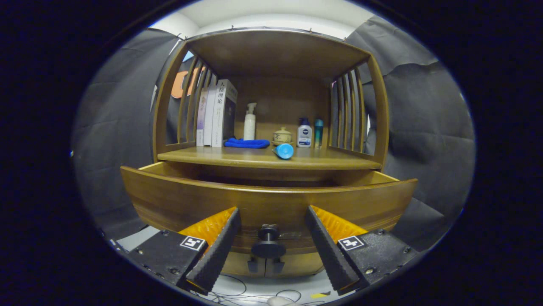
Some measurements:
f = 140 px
**What's the distance from my viewpoint to the spot at 328,64? (in centimeters) Answer in JSON.**
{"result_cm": 35.7}

**Nearer to camera: the spot at 285,231, or the spot at 236,148? Answer in JSON.**
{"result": "spot at 285,231"}

**Check whether the distance from the camera to the spot at 249,88 exceeds 80 cm. Answer in JSON.**
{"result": false}

**If I drew a straight line from the spot at 342,79 to the spot at 249,88, how long would it be? (in centimeters) Answer in JSON.**
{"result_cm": 40.4}

